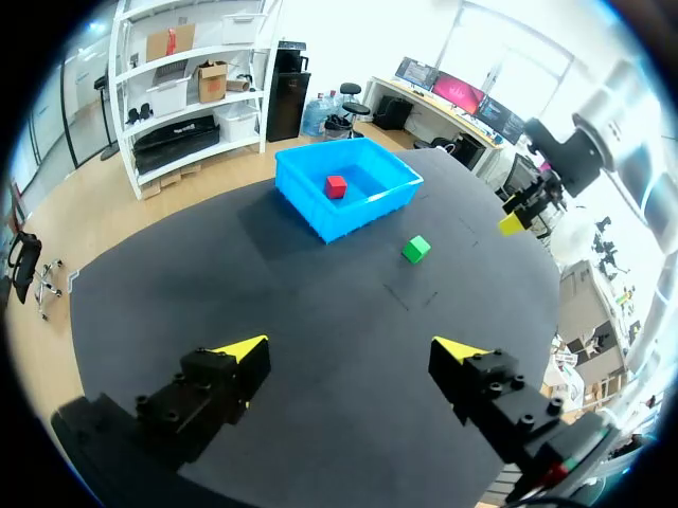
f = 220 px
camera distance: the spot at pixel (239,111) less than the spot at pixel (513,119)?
Yep
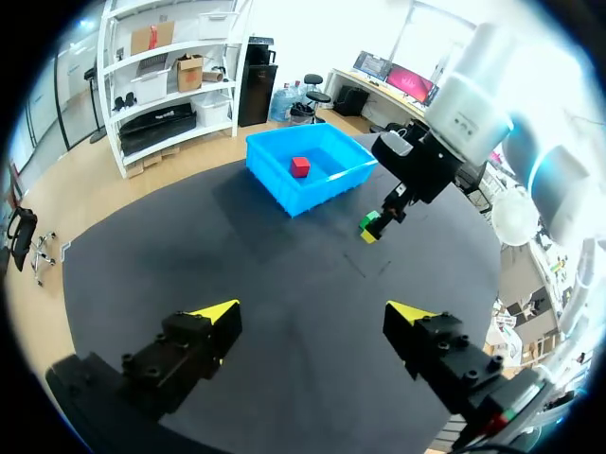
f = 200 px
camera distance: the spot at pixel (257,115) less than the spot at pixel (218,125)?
Nope
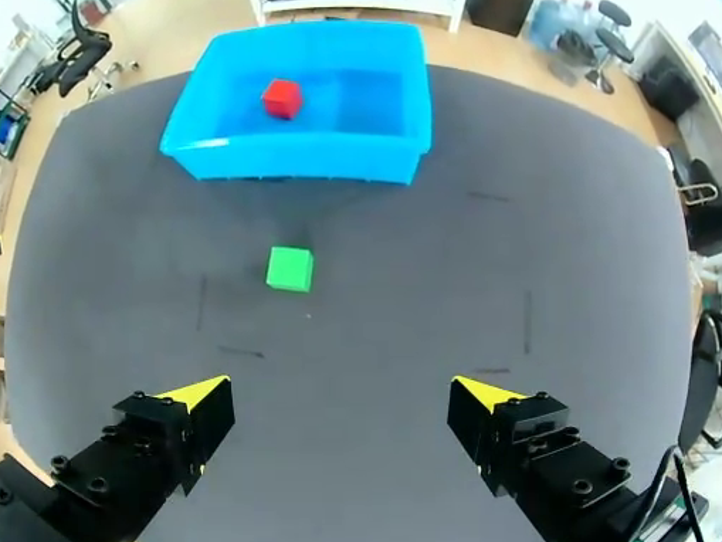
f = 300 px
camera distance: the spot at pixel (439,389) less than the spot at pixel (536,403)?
Nope
